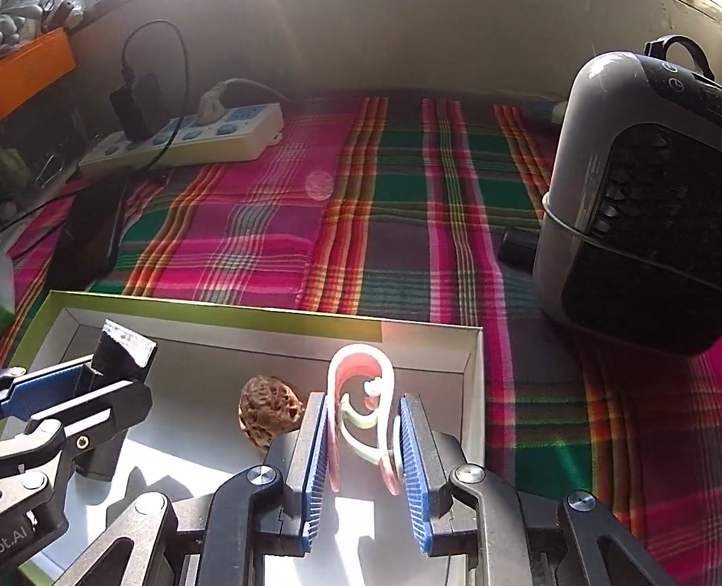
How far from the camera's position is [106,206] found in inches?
10.67

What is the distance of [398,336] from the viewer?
0.463ft

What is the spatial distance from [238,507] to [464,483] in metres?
0.050

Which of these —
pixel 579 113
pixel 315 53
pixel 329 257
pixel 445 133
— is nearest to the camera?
pixel 579 113

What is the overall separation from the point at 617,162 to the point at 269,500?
0.142 metres

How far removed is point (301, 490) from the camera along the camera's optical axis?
7.3cm

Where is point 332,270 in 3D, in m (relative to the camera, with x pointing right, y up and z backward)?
(-0.016, 0.013, -0.205)

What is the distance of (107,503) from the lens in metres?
0.122

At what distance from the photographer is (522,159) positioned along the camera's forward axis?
0.273 m

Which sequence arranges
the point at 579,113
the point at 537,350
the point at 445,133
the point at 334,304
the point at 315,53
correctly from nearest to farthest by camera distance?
the point at 579,113 → the point at 537,350 → the point at 334,304 → the point at 445,133 → the point at 315,53

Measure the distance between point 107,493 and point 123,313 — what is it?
0.094 meters

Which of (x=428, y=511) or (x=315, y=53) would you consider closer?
(x=428, y=511)

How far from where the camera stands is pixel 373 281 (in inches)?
7.74

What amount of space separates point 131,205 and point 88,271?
8.8 centimetres

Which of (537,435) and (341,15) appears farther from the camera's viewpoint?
(341,15)

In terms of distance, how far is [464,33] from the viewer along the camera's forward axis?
1.038 ft

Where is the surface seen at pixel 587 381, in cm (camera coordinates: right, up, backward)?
(10.6, -4.0, -14.7)

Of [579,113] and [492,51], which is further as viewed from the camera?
[492,51]

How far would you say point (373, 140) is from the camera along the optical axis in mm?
304

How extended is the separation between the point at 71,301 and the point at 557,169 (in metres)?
0.260

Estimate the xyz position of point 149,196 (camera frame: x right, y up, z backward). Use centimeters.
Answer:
(-18.8, 8.9, -28.4)

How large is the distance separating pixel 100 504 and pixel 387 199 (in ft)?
0.816

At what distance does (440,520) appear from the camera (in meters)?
0.066
